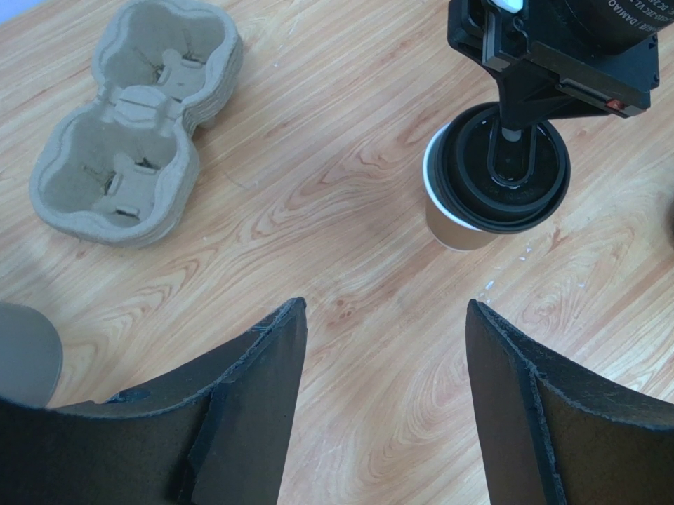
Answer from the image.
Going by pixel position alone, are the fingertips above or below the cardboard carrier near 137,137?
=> Below
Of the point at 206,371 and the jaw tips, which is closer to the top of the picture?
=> The jaw tips
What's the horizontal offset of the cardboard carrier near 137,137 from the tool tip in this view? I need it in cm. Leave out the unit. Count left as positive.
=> 19.7
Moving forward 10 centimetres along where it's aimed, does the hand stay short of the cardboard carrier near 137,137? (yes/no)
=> Yes
